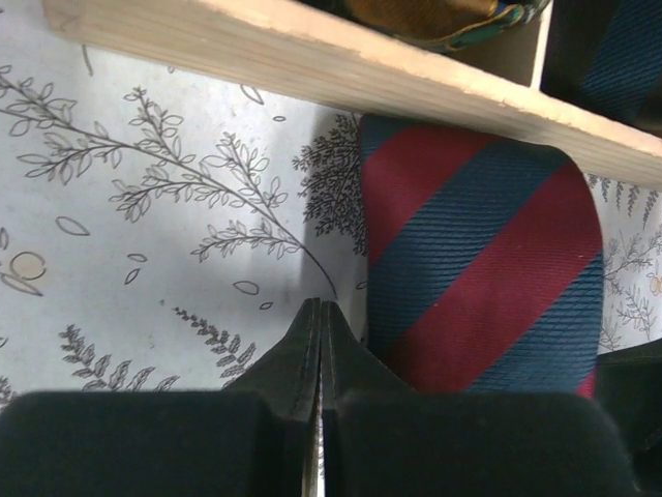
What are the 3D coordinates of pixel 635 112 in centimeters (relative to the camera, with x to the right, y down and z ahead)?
(9.6, -4.3, 13.9)

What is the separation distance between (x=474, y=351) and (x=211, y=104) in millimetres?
102

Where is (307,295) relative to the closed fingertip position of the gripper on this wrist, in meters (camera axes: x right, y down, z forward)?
(-0.005, -0.004, 0.002)

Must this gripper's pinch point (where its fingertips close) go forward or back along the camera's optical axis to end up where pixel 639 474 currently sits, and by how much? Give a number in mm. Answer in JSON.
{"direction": "forward", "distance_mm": 56}

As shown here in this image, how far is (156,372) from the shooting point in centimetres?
13.1

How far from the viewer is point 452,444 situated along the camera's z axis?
0.102ft

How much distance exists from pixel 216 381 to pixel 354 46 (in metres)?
0.105

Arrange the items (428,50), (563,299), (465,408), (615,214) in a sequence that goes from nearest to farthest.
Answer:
(465,408) → (428,50) → (563,299) → (615,214)

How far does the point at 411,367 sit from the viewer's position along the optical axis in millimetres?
131

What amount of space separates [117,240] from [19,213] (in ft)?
0.076

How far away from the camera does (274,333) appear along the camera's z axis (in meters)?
0.148

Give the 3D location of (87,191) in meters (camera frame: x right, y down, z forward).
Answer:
(-0.064, -0.015, 0.115)

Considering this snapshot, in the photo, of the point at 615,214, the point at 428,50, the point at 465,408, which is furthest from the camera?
the point at 615,214

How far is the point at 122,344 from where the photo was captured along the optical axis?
12.5 cm

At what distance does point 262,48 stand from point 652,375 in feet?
0.690

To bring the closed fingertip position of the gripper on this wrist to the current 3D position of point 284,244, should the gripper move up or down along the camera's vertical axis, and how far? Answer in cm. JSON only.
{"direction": "up", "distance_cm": 2.1}

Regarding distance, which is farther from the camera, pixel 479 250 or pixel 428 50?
pixel 479 250

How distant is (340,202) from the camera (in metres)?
0.153

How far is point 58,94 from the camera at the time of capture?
10.9 cm

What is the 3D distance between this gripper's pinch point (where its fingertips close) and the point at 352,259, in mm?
21

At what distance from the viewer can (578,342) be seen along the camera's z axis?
0.119 meters

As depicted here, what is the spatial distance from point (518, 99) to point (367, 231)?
5.6cm

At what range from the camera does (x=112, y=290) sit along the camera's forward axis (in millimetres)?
122

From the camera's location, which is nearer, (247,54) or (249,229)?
(247,54)

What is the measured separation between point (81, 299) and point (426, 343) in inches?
3.79

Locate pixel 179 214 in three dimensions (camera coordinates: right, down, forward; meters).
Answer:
(-0.044, -0.010, 0.128)

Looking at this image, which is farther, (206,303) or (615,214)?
(615,214)
